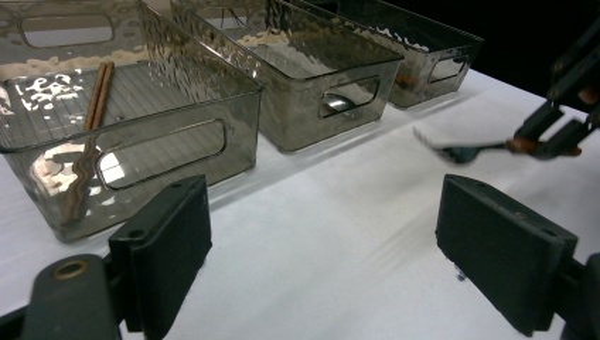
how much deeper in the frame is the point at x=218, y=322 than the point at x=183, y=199 8.7 cm
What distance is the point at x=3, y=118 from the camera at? 27.6 cm
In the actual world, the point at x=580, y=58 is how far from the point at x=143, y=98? 40.3 cm
